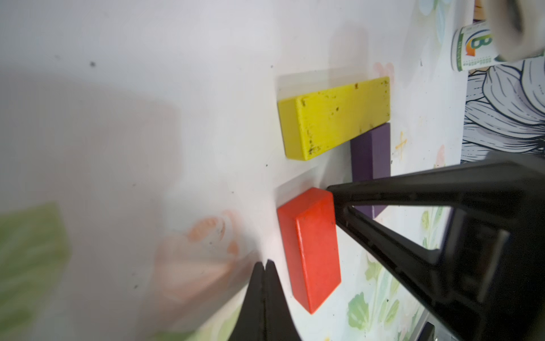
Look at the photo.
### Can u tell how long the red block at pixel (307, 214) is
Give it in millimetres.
60 millimetres

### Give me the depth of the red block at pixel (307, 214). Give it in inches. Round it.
4 inches

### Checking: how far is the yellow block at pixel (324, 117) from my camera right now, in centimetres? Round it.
9 centimetres

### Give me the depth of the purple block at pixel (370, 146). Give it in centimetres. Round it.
12 centimetres

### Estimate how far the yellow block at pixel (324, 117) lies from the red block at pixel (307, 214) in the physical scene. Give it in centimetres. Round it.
5 centimetres

